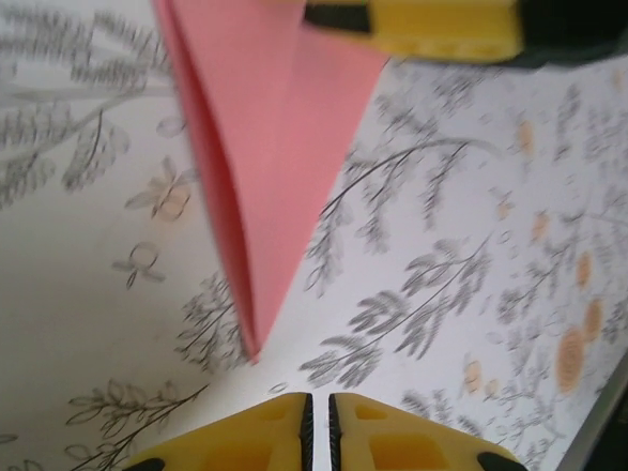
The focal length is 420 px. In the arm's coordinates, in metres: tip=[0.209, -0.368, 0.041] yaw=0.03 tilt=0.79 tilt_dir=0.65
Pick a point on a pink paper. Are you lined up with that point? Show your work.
Pink paper: pixel (275, 91)
Spot straight below the gripper: (259, 381)
Gap right in the picture ≈ 0.005 m
Gap up in the picture ≈ 0.079 m
Picture right, in the arm's axes = (cos(yaw), sin(yaw)) = (cos(0.03), sin(0.03)) = (1.000, 0.030)
Picture up, in the arm's axes = (-sin(yaw), cos(yaw)) = (-0.030, 1.000)
Move = gap right × picture right + gap up × picture up = 0.005 × (1.000, 0.030) + 0.079 × (-0.030, 1.000) = (0.003, 0.079) m
Goal = tip + move = (0.209, -0.368) + (0.003, 0.079) = (0.212, -0.289) m
Distance to move = √(0.003² + 0.079²) = 0.079 m
Lined up (within 0.02 m)? 0.079 ≥ 0.02, so no
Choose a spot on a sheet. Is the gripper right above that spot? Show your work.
Sheet: pixel (471, 293)
Spot straight below the gripper: (259, 381)
Gap right in the picture ≈ 0.104 m
Gap up in the picture ≈ 0.015 m
Picture right, in the arm's axes = (cos(yaw), sin(yaw)) = (cos(0.03), sin(0.03)) = (1.000, 0.030)
Picture up, in the arm's axes = (-sin(yaw), cos(yaw)) = (-0.030, 1.000)
Move = gap right × picture right + gap up × picture up = 0.104 × (1.000, 0.030) + 0.015 × (-0.030, 1.000) = (0.104, 0.018) m
Goal = tip + move = (0.209, -0.368) + (0.104, 0.018) = (0.313, -0.350) m
Distance to move = √(0.104² + 0.018²) = 0.106 m
Lined up (within 0.02 m)? 0.106 ≥ 0.02, so no
